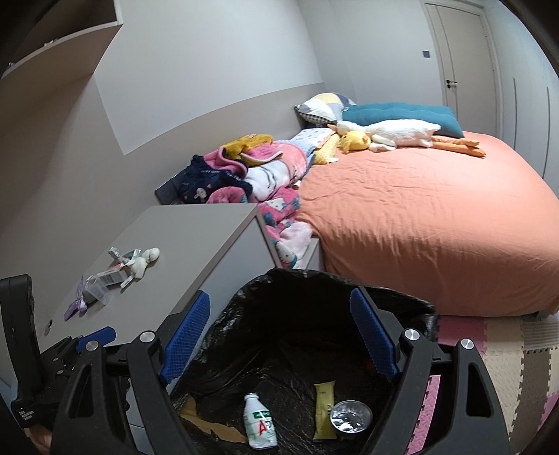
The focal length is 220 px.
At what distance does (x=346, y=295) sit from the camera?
0.340 meters

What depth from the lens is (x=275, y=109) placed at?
1344 mm

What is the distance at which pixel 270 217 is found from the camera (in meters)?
0.748

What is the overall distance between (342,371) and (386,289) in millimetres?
233

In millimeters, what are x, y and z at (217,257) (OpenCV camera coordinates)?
(-109, 37, 358)

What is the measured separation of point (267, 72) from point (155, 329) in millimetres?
1619

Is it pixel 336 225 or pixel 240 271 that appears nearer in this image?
pixel 240 271

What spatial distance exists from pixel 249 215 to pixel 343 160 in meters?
0.971

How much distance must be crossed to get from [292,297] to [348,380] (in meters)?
0.226

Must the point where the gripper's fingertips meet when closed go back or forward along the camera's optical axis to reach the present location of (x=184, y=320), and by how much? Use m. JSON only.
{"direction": "back", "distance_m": 0.044}

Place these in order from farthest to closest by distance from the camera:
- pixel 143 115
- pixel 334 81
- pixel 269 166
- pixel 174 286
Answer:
pixel 334 81 → pixel 269 166 → pixel 143 115 → pixel 174 286

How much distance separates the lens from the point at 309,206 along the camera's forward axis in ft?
2.944

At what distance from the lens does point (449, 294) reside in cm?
63.5

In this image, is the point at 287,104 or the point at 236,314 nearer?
the point at 236,314

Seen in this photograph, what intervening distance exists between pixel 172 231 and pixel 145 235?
0.116 metres

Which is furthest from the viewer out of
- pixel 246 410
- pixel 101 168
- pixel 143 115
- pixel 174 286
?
pixel 143 115

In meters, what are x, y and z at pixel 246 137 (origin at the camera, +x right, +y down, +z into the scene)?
(-0.173, -0.496, 0.994)

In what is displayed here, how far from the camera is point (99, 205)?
1.667 feet

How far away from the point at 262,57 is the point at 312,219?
1280 millimetres

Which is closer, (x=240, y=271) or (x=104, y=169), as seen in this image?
(x=240, y=271)

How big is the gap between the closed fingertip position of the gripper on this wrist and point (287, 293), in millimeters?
287

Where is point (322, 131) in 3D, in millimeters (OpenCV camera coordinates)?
(314, -782, 1462)

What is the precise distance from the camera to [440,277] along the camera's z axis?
0.624m

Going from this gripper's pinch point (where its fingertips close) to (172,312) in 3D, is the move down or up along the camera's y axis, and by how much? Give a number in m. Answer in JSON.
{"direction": "down", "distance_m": 0.077}

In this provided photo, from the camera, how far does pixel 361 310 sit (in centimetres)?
9.7

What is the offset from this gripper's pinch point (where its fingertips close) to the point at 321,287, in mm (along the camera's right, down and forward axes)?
(70, 54, 235)

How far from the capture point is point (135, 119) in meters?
0.560
